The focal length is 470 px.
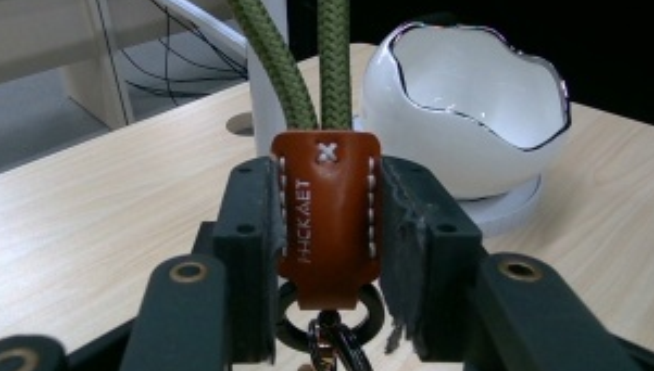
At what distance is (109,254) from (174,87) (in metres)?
1.777

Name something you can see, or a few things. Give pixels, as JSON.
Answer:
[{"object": "olive-green braided cord key strap", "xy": [327, 211]}]

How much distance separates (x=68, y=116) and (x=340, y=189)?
1.994 meters

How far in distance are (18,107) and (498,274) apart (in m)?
2.229

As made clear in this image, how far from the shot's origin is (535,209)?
34.3cm

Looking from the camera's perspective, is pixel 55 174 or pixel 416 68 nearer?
pixel 416 68

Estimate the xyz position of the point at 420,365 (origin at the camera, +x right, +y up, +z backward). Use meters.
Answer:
(0.045, -0.089, -0.241)

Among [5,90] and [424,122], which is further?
[5,90]

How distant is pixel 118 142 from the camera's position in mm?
414

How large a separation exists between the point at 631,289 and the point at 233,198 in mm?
282

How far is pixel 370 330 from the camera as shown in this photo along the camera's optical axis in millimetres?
102

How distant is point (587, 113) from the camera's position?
0.461 metres

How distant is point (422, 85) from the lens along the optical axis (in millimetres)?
357

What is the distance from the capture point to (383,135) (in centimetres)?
29.9

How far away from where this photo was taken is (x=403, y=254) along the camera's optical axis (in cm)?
8.6

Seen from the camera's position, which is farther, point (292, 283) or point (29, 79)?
point (29, 79)

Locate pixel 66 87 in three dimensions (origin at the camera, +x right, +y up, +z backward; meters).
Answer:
(-1.087, 0.407, -1.866)

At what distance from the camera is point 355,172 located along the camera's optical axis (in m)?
0.099
